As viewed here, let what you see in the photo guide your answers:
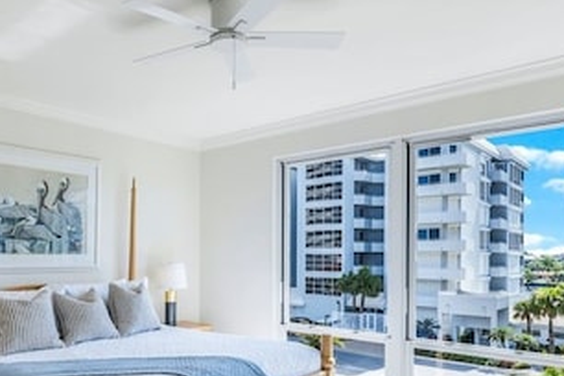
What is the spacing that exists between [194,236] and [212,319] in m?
0.92

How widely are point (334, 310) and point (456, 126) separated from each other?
5.99ft

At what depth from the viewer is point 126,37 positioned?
9.73 ft

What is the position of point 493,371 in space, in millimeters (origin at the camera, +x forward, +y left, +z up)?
(3952, -1533, -1386)

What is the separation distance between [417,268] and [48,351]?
9.55 feet

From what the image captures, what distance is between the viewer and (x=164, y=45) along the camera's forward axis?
3.13m

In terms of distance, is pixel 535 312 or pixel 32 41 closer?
pixel 32 41

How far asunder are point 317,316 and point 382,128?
1766mm

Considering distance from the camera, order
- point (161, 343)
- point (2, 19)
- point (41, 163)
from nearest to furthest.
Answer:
point (2, 19)
point (161, 343)
point (41, 163)

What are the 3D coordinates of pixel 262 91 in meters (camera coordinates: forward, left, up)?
(4.06, 0.18, 0.72)

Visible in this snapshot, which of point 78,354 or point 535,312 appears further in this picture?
point 535,312

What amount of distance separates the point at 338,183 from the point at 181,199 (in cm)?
165

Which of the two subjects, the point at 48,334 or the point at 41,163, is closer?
the point at 48,334

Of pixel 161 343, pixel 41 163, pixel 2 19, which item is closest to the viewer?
pixel 2 19

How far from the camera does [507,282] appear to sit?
397 centimetres

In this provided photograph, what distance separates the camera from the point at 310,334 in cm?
473

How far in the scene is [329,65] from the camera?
3.61 m

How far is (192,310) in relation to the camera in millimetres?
5297

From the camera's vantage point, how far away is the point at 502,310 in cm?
397

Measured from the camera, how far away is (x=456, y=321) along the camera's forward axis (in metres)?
4.11

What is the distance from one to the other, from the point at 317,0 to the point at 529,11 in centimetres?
114

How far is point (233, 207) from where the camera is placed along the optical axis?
5277mm

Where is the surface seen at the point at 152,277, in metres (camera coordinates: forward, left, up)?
(4.84, 1.31, -0.89)
